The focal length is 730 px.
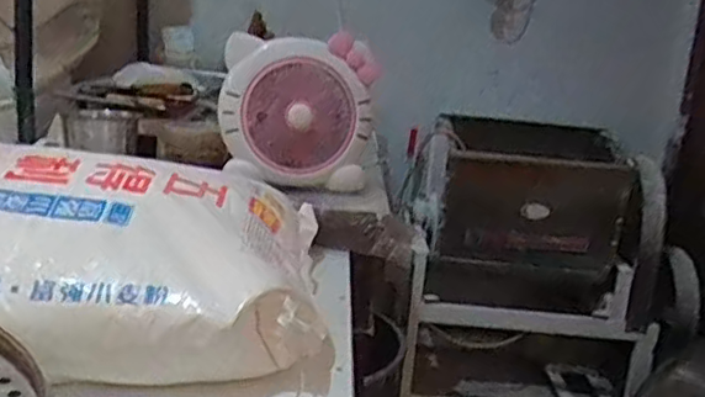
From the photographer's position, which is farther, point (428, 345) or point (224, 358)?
point (428, 345)

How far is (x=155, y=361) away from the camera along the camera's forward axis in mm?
707

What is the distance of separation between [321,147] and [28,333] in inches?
26.56

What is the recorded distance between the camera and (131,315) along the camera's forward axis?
698 millimetres

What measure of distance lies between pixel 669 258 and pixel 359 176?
4.050ft

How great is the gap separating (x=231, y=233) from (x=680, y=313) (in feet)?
5.53

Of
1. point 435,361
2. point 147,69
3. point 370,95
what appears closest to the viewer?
point 370,95

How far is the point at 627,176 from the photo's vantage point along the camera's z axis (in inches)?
74.78

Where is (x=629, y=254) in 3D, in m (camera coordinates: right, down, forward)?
(0.788, 0.160, 2.081)

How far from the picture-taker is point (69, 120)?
1.21m

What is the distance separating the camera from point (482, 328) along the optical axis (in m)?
2.15

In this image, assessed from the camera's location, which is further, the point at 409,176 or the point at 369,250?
the point at 409,176

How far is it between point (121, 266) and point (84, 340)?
83mm

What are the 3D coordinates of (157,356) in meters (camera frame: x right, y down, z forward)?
(-0.189, 0.153, 0.706)

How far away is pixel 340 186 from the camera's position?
1329 millimetres

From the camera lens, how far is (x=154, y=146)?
131.1cm

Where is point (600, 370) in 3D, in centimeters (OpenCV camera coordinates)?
(80.4, 55.7, 236.6)

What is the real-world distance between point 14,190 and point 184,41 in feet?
5.71

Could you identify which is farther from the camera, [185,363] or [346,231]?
[346,231]

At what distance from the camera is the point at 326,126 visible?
1.27 metres

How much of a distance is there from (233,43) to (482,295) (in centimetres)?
116.1

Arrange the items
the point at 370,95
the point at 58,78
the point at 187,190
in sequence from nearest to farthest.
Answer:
1. the point at 187,190
2. the point at 370,95
3. the point at 58,78

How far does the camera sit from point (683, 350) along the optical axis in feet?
6.51
